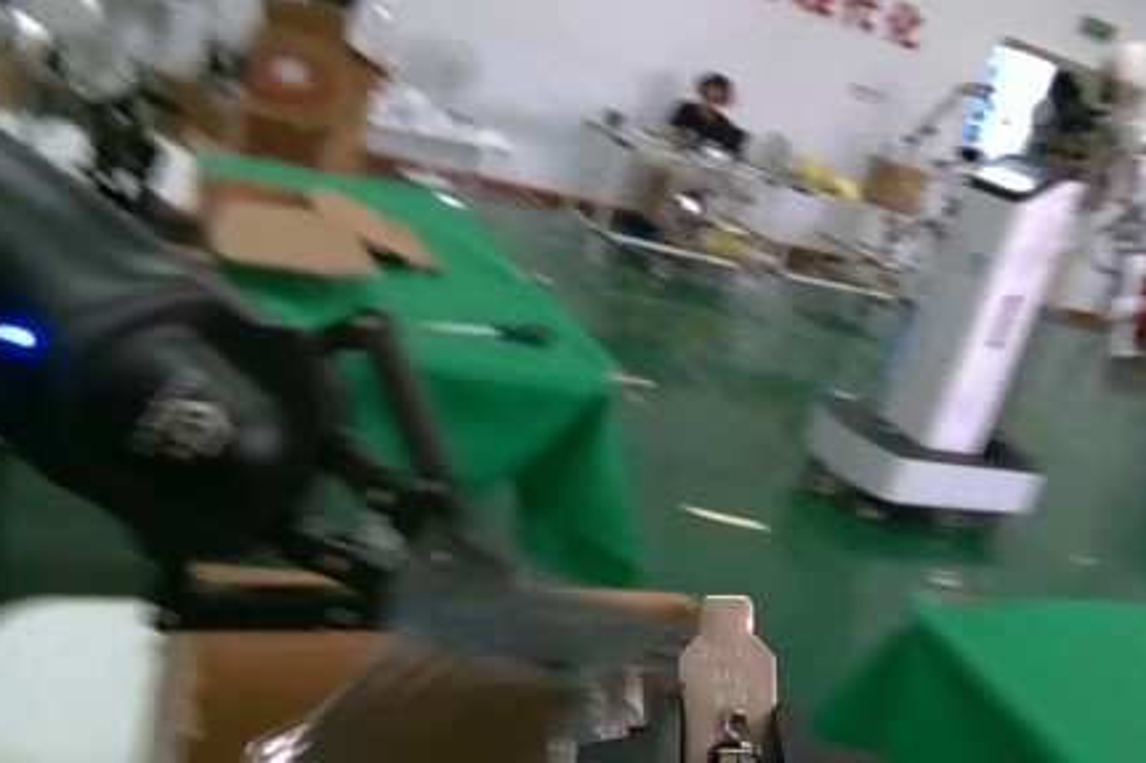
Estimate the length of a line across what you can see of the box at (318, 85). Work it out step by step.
True size ~ 39.7 cm
Endpoints: (248, 74), (371, 94)
Size in pixels = sqrt((371 - 248)**2 + (94 - 74)**2) = 125 px
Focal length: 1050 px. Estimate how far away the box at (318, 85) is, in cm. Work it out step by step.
Distance = focal length * true size / size in pixels = 1050 * 39.7 / 125 = 333.5 cm
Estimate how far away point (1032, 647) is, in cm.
116.4
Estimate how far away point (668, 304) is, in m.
5.17
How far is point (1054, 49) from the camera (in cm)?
695.7
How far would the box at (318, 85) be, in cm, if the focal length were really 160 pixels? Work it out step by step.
Distance = focal length * true size / size in pixels = 160 * 39.7 / 125 = 50.8 cm
